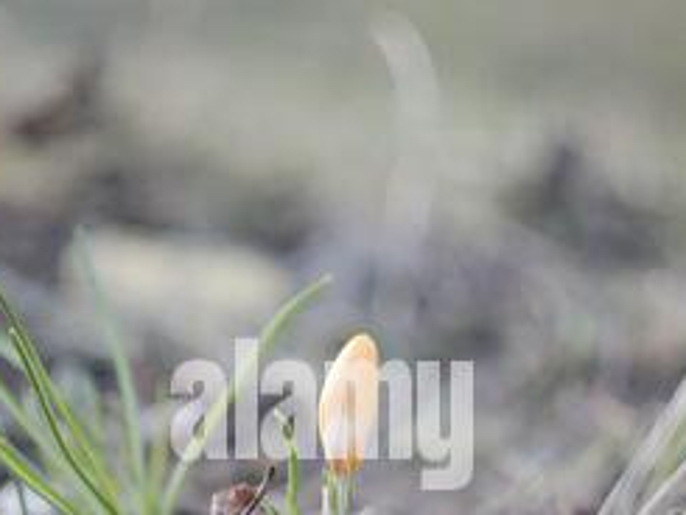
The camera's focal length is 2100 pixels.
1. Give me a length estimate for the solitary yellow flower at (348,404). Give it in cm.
3.0cm
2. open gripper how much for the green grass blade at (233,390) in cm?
0.3cm
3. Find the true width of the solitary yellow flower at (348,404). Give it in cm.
1.2cm
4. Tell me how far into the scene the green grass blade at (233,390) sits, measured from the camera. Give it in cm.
47.9cm
